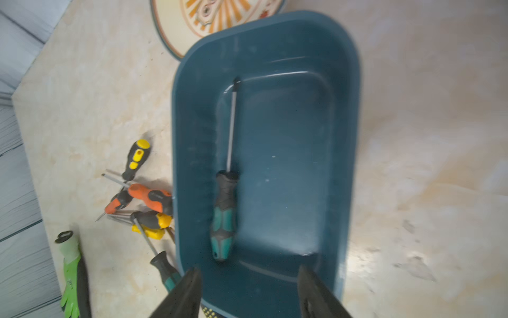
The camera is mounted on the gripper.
Is the screwdriver located at <223, 217> positioned to the left or right of the gripper in this frame?
=> left
how far ahead along the gripper direction is the screwdriver located at <223, 217>
=> 0.099 m
